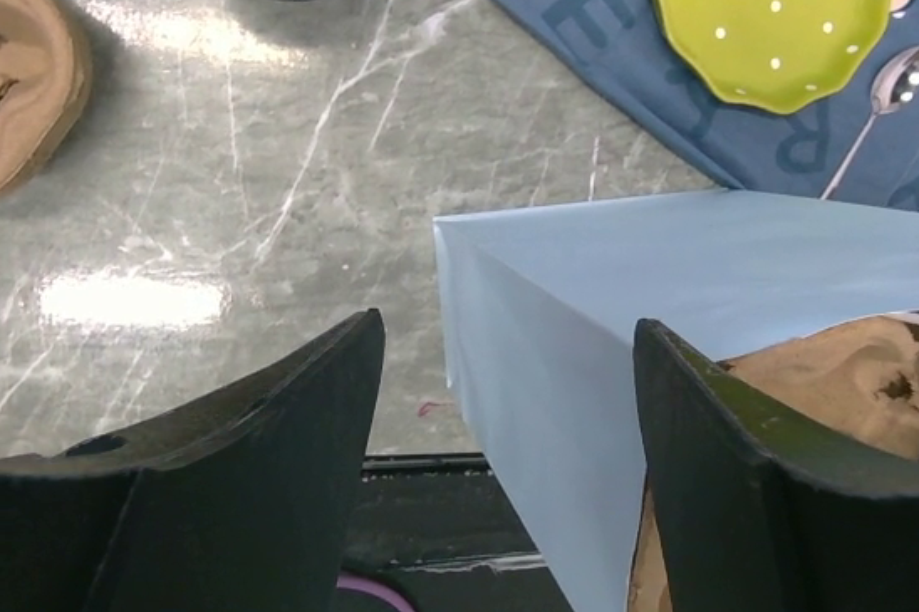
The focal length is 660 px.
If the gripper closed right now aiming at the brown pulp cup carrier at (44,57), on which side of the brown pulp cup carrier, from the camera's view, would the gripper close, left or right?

right

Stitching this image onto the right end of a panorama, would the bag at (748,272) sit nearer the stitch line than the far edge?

no

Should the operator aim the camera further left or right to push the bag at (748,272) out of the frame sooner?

left

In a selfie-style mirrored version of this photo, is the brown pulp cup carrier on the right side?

yes

